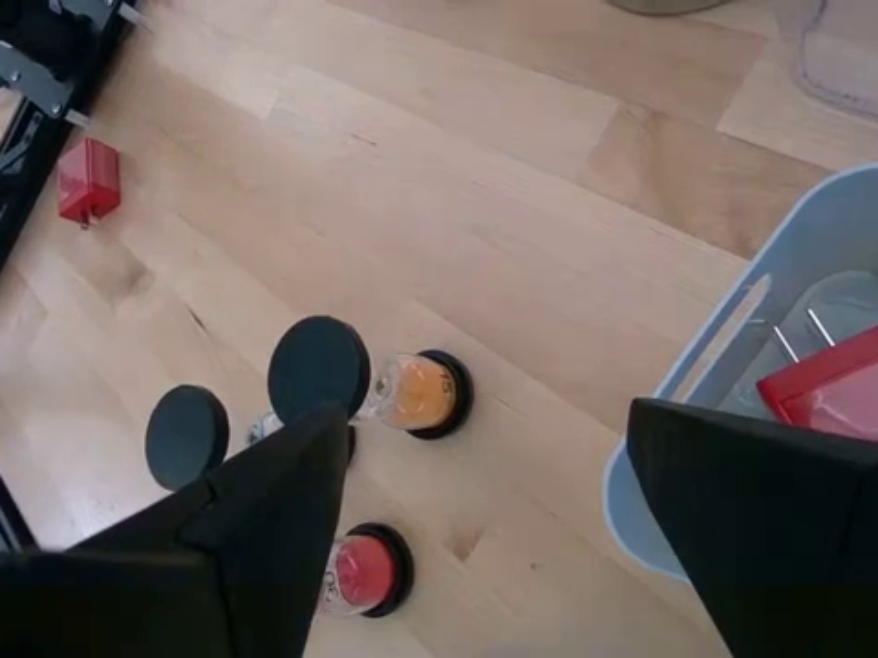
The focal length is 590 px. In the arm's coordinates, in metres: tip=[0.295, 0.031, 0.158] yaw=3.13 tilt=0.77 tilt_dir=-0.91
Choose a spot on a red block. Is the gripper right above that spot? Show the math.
Red block: pixel (864, 392)
Spot straight below the gripper: (672, 446)
Error right in the picture ≈ 0.069 m
Error up in the picture ≈ 0.017 m
Picture right, in the arm's axes = (cos(yaw), sin(yaw)) = (cos(3.13), sin(3.13)) = (-1.000, 0.012)
Picture up, in the arm's axes = (-sin(yaw), cos(yaw)) = (-0.012, -1.000)
Move = error right * picture right + error up * picture up = 0.069 * (-1.000, 0.012) + 0.017 * (-0.012, -1.000) = (-0.069, -0.016) m
New position = tip + move = (0.295, 0.031) + (-0.069, -0.016) = (0.226, 0.015) m
Length of the move = sqrt((-0.069)^2 + (-0.016)^2) = 0.071 m
Lined up (within 0.02 m)? 0.071 >= 0.02, so no
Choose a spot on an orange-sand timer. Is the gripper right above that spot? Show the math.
Orange-sand timer: pixel (416, 388)
Spot straight below the gripper: (672, 446)
Error right in the picture ≈ -0.103 m
Error up in the picture ≈ 0.027 m
Picture right, in the arm's axes = (cos(yaw), sin(yaw)) = (cos(3.13), sin(3.13)) = (-1.000, 0.012)
Picture up, in the arm's axes = (-sin(yaw), cos(yaw)) = (-0.012, -1.000)
Move = error right * picture right + error up * picture up = -0.103 * (-1.000, 0.012) + 0.027 * (-0.012, -1.000) = (0.103, -0.028) m
New position = tip + move = (0.295, 0.031) + (0.103, -0.028) = (0.398, 0.003) m
Length of the move = sqrt(0.103^2 + (-0.028)^2) = 0.107 m
Lined up (within 0.02 m)? 0.107 >= 0.02, so no
